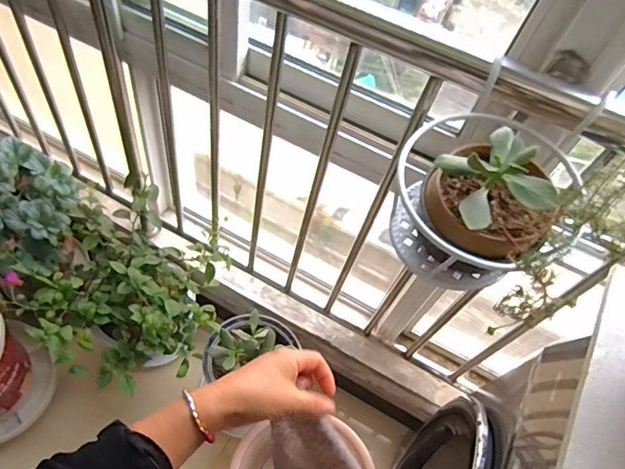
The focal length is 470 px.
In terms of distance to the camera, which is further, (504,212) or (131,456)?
(504,212)

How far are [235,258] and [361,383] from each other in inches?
22.29

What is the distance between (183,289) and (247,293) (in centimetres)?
21.8

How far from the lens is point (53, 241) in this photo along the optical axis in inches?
45.58

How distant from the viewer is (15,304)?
39.11 inches

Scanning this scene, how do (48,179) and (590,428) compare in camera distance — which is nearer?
(590,428)

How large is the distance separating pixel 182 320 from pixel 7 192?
1.827 feet

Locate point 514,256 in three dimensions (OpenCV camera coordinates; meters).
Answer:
(0.224, 0.030, 0.564)

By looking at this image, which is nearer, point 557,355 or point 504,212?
point 504,212

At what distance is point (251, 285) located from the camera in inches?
54.47

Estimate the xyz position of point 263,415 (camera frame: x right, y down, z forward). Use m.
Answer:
(-0.047, 0.170, 0.414)

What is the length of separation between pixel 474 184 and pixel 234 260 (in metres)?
0.721

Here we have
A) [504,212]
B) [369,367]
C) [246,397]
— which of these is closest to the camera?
[246,397]

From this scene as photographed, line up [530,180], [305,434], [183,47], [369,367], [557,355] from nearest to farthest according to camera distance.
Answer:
1. [305,434]
2. [530,180]
3. [557,355]
4. [183,47]
5. [369,367]

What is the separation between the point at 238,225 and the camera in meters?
1.174

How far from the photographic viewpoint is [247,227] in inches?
46.33

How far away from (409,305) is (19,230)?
1.025m

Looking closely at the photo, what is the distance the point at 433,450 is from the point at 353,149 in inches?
26.62

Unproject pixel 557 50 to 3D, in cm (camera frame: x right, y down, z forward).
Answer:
(29.8, -22.1, 66.3)

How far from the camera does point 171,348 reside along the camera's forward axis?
1.156 m

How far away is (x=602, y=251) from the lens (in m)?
0.585

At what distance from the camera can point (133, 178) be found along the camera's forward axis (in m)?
1.208

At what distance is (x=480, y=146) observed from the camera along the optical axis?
619 mm
